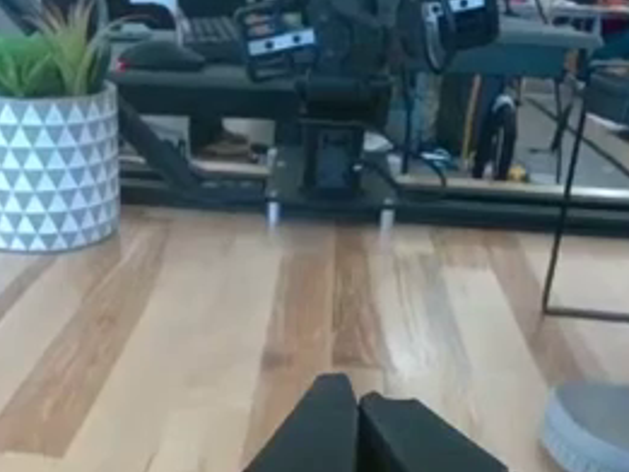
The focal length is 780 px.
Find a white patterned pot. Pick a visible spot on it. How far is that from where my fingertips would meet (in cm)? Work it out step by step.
Where the fingertips would meet: pixel (355, 403), depth: about 10.9 cm
White patterned pot: pixel (37, 143), depth: about 59.8 cm
Ahead = object depth - fingertip depth = 59.8 - 10.9 = 48.9 cm
Right of the fingertips: about -19.6 cm
Down from the fingertips: about -11.6 cm
Total distance = sqrt(ahead^2 + right^2 + down^2) = sqrt(48.9^2 + (-19.6)^2 + (-11.6)^2) = 53.9 cm
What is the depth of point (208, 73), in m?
1.10
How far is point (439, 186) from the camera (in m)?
0.80
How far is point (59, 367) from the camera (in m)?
0.47
